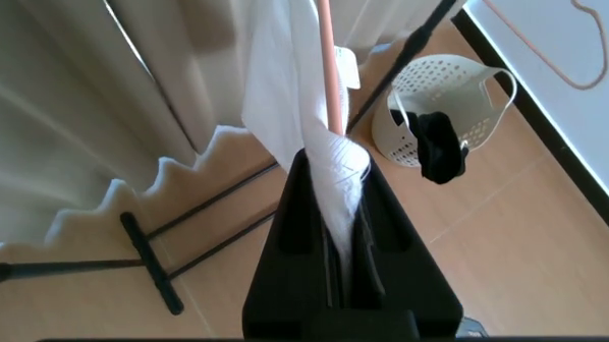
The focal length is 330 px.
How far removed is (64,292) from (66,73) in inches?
34.10

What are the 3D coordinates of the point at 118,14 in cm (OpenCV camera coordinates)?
(-31.3, -26.4, 55.5)

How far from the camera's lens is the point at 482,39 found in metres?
1.590

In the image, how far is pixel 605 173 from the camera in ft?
4.517

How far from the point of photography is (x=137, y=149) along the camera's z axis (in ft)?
3.463

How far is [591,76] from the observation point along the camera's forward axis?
4.144ft

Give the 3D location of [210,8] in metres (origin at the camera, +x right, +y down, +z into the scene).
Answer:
(-0.198, -0.340, 0.691)

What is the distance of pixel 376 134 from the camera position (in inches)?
53.83

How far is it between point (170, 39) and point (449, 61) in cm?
99.6

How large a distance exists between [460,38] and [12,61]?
176.6cm

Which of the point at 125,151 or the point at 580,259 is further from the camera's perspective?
the point at 580,259

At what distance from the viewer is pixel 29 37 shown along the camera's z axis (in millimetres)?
536

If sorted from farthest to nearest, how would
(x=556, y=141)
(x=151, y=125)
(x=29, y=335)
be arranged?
(x=556, y=141)
(x=29, y=335)
(x=151, y=125)

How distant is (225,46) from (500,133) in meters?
1.317

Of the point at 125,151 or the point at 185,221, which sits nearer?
the point at 125,151

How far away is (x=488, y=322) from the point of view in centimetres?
127.6

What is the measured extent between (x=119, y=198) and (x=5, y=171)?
46.0 centimetres

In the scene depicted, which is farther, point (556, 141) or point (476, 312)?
point (556, 141)

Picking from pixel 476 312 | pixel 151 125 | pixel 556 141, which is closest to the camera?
pixel 151 125

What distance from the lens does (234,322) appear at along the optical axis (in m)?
1.167

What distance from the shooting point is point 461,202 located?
140.8cm

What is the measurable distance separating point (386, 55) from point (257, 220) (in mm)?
967

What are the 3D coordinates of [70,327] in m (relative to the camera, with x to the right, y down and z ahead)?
(-0.784, 0.525, 1.114)
